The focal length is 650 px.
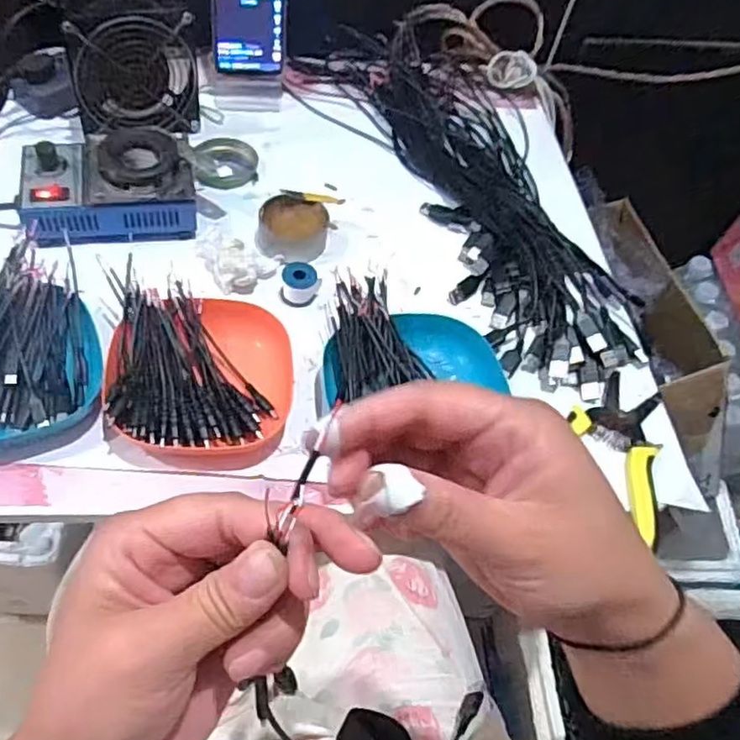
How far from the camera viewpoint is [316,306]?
0.568 metres

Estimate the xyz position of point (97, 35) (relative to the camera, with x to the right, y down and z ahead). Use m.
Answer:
(-0.244, -0.295, 0.590)

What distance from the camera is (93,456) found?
44.7cm

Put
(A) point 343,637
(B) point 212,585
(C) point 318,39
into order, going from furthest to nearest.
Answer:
1. (C) point 318,39
2. (A) point 343,637
3. (B) point 212,585

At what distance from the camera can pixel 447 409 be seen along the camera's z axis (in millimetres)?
236

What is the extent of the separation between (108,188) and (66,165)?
5.3 centimetres

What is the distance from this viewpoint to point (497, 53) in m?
0.777

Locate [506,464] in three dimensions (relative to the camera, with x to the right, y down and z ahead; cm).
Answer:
(4.9, 3.5, 24.0)

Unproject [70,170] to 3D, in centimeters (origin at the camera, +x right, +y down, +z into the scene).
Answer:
(-26.5, -17.5, 56.9)

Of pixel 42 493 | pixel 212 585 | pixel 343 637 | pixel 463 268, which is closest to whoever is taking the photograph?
pixel 212 585

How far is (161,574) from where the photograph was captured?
0.678 feet

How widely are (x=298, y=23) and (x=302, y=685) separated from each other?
0.713 metres

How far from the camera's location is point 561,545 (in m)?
0.228

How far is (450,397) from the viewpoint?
237mm

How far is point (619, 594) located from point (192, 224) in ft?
1.586

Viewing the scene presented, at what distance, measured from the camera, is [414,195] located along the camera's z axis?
0.674 metres

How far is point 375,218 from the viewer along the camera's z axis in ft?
2.132

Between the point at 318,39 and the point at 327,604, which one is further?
the point at 318,39

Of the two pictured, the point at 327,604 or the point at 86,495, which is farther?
the point at 327,604

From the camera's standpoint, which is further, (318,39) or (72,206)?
(318,39)

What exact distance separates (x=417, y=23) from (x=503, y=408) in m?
0.672

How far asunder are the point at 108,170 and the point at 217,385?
0.754 ft

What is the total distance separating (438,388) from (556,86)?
715 mm
